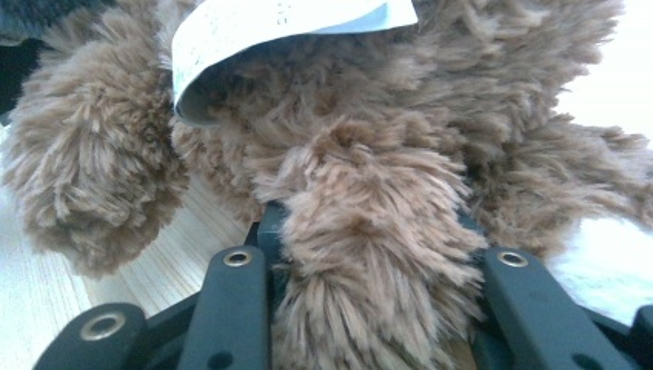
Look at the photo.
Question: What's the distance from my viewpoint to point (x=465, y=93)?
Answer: 8.7 cm.

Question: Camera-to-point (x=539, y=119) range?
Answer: 9.2 cm.

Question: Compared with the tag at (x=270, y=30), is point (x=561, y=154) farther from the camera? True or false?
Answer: True.

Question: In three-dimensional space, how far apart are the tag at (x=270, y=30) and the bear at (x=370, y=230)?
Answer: 5.0 cm.

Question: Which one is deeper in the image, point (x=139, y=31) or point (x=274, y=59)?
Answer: Point (x=139, y=31).

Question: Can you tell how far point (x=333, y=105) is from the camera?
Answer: 8.6 cm.

